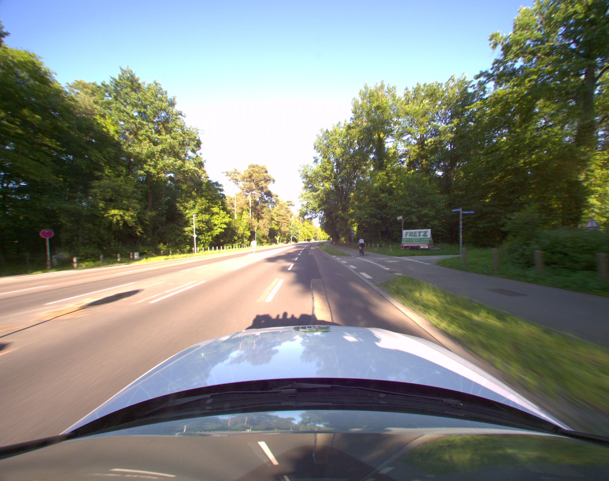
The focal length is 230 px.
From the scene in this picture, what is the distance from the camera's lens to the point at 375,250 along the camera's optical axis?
2464 cm

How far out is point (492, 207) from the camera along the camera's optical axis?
66.7 ft

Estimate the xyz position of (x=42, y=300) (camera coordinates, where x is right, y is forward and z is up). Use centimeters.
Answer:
(-741, 635, -169)

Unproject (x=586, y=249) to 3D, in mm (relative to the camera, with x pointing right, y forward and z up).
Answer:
(8535, 6999, -300)

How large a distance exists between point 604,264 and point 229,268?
13.9 metres

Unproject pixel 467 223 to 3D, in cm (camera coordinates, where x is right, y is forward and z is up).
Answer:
(1740, 2501, 169)

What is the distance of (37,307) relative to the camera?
18.6 feet

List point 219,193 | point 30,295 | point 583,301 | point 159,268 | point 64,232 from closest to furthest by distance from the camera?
point 583,301, point 30,295, point 159,268, point 64,232, point 219,193

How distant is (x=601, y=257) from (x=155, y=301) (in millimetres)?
11328

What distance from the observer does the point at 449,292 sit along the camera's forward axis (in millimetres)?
6246

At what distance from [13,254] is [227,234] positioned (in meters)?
25.3

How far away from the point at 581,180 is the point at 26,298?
35.9 meters

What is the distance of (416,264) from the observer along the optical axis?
13.0 m

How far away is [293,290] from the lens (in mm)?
7031

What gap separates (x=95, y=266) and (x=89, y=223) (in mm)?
5999

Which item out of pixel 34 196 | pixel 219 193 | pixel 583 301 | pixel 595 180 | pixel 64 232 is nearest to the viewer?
pixel 583 301

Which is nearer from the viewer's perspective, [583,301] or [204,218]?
[583,301]

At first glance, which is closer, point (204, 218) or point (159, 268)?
point (159, 268)

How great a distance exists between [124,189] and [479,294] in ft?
89.6

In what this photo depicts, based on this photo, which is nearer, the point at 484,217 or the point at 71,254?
the point at 71,254

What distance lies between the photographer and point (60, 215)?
18221mm

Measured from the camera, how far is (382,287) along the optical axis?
7217 millimetres

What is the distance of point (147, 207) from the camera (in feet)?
97.7
